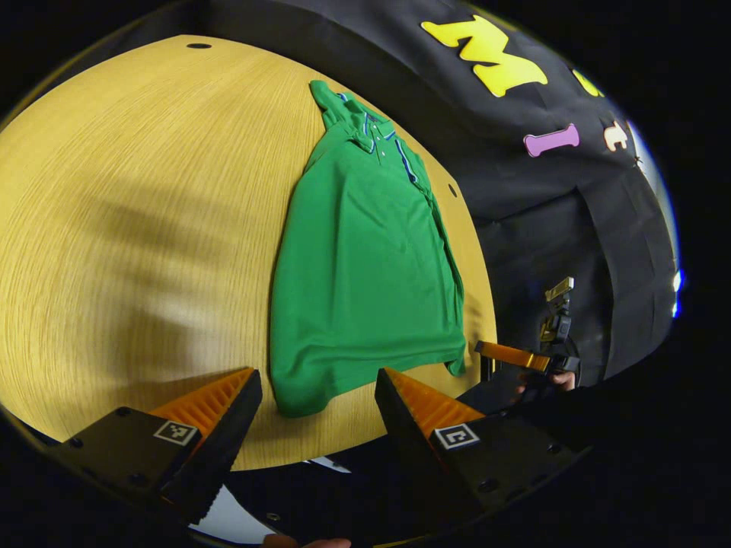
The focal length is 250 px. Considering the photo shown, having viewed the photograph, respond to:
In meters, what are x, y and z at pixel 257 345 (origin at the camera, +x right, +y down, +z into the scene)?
(-0.062, 0.049, 0.128)

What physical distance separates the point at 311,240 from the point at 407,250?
148mm

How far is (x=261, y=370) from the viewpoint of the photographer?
0.410ft

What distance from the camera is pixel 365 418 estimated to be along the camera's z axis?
0.174m

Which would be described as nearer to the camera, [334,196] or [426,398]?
[426,398]

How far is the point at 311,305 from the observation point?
6.34 inches

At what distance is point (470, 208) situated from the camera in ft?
3.305

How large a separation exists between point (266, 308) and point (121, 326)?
89 mm

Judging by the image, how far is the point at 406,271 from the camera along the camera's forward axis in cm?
27.6

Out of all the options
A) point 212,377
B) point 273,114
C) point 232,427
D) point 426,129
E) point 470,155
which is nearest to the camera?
point 232,427

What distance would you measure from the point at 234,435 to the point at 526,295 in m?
1.220

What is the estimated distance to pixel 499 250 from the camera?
973 mm

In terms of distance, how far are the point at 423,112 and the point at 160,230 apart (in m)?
0.702

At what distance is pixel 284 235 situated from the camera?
163 millimetres

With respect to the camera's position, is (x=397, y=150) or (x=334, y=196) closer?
(x=334, y=196)

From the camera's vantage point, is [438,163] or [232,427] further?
[438,163]

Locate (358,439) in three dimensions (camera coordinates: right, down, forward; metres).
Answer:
(0.001, 0.157, 0.160)

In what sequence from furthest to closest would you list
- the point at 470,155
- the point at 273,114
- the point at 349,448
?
1. the point at 470,155
2. the point at 273,114
3. the point at 349,448

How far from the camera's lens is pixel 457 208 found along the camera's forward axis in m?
0.642

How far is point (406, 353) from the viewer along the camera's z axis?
0.759 feet

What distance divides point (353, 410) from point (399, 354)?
78 millimetres

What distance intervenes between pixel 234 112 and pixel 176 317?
216mm

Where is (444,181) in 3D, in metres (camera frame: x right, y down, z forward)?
(0.245, -0.309, 0.655)
